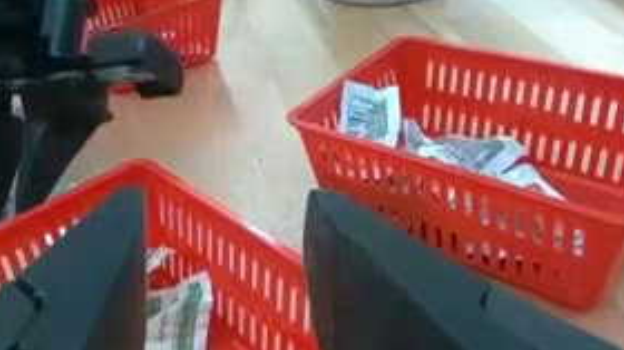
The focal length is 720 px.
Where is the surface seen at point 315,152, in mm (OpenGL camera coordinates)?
(1, 11, -354)

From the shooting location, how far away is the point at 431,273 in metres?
0.083

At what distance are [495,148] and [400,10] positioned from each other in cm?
24.4

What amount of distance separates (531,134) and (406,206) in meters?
0.089

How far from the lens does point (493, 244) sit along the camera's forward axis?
0.326 metres

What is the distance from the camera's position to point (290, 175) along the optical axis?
15.97 inches

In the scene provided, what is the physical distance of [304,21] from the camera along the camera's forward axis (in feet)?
1.921

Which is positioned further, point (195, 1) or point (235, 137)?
point (195, 1)

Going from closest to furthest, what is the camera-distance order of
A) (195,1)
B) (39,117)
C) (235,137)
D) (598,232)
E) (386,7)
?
(598,232), (39,117), (235,137), (195,1), (386,7)

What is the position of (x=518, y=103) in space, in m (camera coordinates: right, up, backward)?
(0.101, 0.037, -0.392)

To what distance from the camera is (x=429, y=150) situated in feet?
1.215

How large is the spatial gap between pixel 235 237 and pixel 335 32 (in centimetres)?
31.2

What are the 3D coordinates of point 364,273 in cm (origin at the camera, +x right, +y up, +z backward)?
(0.6, -1.1, -8.8)

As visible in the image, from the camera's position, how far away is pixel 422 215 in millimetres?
341

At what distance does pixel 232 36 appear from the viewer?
572mm

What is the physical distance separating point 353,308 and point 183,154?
1.144ft

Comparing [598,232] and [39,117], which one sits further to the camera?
[39,117]

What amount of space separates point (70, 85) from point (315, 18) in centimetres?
26.9

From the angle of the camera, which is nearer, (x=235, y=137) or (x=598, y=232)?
(x=598, y=232)

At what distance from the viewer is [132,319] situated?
84 millimetres

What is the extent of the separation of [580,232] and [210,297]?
0.142 metres

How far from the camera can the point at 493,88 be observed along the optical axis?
1.304ft

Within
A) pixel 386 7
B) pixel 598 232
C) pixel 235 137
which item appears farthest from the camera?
pixel 386 7
